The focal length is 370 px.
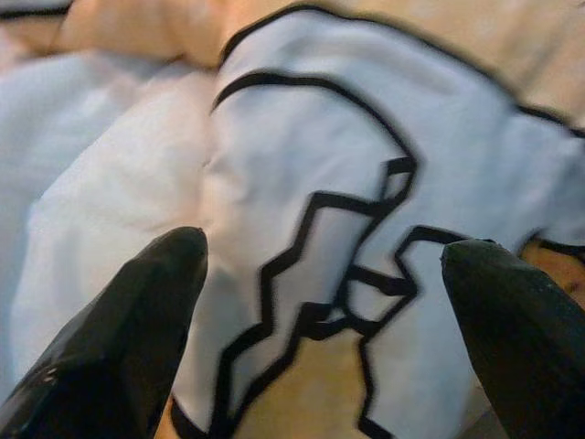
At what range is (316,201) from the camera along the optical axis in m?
0.135

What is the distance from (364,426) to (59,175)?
0.163 meters

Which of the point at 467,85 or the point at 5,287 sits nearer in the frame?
the point at 5,287

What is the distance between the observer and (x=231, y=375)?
4.79 inches

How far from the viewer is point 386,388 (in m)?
0.156

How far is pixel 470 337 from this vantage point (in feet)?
0.282

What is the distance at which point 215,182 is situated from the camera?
0.132m

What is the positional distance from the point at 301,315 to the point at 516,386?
76 mm

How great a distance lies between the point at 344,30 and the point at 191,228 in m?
0.099

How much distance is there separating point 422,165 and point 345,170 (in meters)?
0.035

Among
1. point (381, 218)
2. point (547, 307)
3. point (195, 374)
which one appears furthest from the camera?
point (381, 218)

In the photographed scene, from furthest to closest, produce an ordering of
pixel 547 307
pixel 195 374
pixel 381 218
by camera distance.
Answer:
pixel 381 218
pixel 195 374
pixel 547 307

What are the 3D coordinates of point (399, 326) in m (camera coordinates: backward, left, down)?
(-0.157, -0.044, 0.045)

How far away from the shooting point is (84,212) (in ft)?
0.466

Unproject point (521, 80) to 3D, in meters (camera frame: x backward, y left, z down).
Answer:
(-0.162, -0.098, -0.061)

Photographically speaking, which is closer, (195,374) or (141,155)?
(195,374)

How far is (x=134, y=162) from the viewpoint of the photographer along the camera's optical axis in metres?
0.160

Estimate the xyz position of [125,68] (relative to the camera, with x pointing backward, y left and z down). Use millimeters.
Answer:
(-201, 93, -82)

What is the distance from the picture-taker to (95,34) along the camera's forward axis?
19.2 centimetres

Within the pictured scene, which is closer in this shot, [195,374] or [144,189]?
[195,374]

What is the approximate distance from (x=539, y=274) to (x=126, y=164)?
152mm

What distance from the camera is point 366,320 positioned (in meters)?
0.148

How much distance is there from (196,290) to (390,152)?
3.60 inches
